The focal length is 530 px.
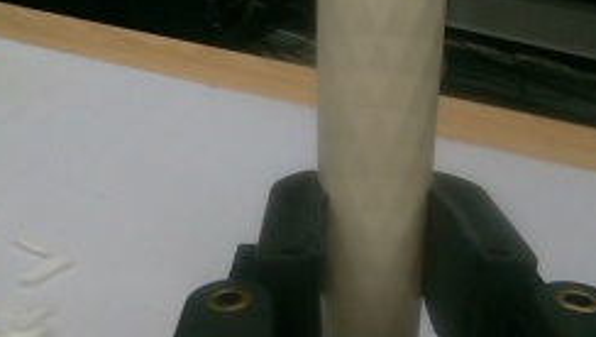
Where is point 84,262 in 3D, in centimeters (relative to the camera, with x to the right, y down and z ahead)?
(-11.9, 5.3, 30.0)

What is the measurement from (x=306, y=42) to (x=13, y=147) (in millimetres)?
1638

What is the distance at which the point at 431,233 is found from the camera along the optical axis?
3.66 inches

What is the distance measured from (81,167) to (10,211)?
2.07 inches

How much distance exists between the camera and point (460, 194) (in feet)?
0.293

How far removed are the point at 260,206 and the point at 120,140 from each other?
0.125 m

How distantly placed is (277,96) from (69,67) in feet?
0.595

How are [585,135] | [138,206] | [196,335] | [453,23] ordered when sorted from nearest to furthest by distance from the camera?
[196,335] < [138,206] < [585,135] < [453,23]

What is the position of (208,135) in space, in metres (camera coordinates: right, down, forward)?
(-0.065, -0.024, 0.397)

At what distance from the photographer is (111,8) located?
4.987ft

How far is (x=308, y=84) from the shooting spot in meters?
0.492

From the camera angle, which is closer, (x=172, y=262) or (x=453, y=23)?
(x=172, y=262)

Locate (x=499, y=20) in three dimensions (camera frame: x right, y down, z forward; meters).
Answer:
(0.589, -0.430, 1.542)

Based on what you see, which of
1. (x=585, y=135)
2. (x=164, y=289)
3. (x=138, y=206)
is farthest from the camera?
(x=585, y=135)

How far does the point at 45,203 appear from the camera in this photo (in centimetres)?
33.9

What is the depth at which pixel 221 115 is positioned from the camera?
0.419 meters

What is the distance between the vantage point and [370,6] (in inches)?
3.18

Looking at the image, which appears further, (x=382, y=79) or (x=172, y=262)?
(x=172, y=262)

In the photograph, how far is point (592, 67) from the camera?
152.9cm

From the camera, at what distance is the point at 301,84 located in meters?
0.491

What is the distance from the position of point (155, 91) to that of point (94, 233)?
162 mm

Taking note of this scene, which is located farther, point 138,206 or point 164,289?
point 138,206

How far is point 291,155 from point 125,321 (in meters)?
0.164
